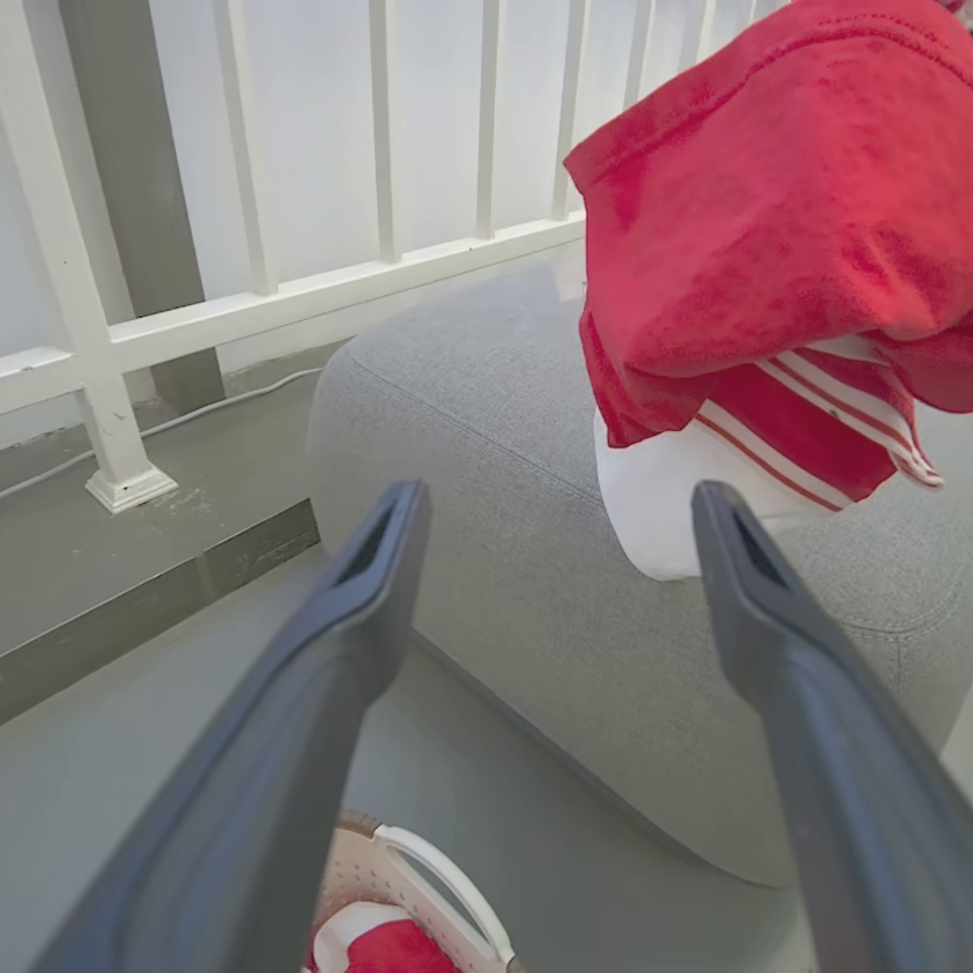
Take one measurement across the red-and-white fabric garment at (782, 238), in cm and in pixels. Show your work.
Actual size ≈ 16.3 cm
Opposite edges: (716, 52), (873, 490)
Apparent size = √((873 − 716)² + (490 − 52)²) = 465 px
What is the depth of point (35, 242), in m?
0.573
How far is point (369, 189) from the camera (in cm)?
112.9
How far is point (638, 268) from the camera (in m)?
0.224
